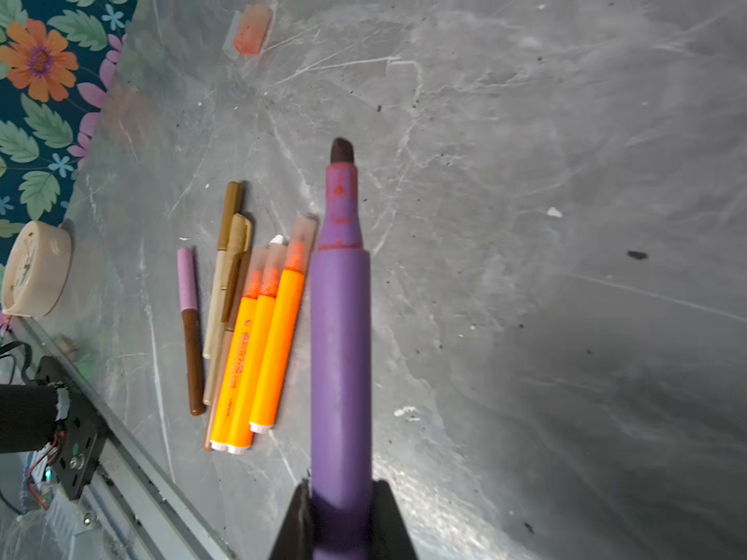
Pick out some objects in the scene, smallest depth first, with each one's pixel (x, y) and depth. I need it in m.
orange highlighter: [265, 407]; 0.216 m
orange highlighter: [240, 439]; 0.223 m
orange marker cap: [302, 236]; 0.230 m
orange marker cap: [277, 253]; 0.238 m
orange marker cap: [253, 287]; 0.245 m
orange highlighter: [250, 271]; 0.248 m
gold pen: [241, 231]; 0.271 m
gold pen: [233, 201]; 0.279 m
brown marker: [188, 296]; 0.292 m
beige round container: [38, 264]; 0.458 m

